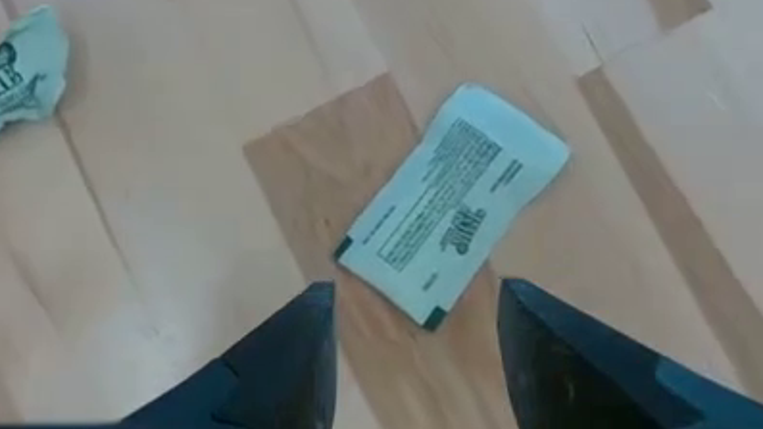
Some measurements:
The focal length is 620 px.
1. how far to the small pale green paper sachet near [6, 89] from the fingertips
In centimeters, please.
13.3 cm.
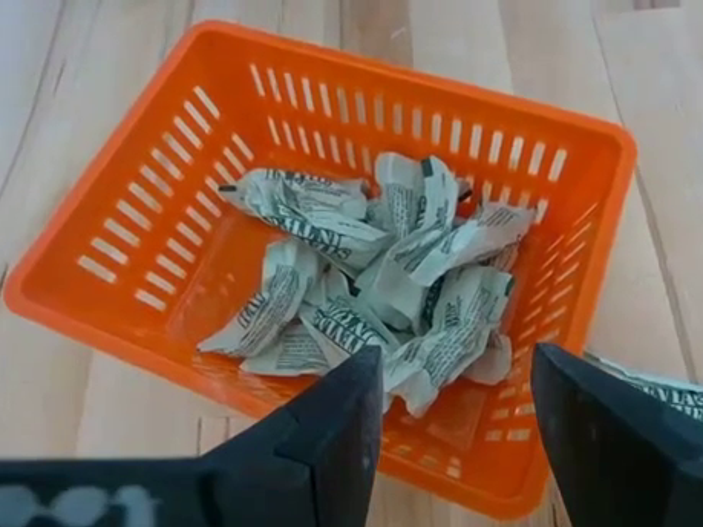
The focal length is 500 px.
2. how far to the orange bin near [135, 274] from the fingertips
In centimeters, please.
12.5 cm.
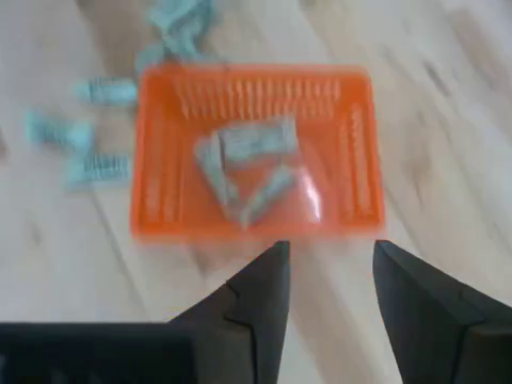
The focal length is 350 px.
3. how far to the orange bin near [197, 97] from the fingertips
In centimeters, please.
18.7 cm.
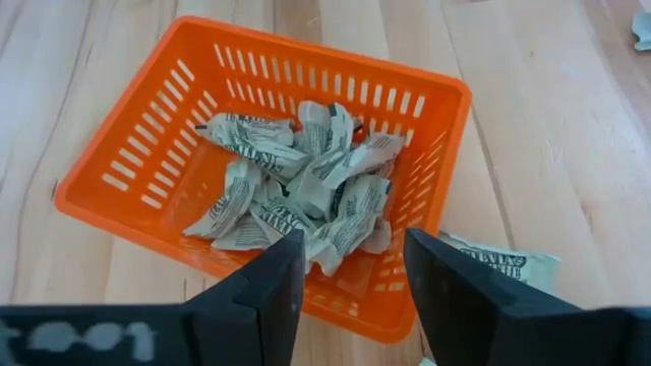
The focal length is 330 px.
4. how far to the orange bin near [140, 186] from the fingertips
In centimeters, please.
12.5 cm.
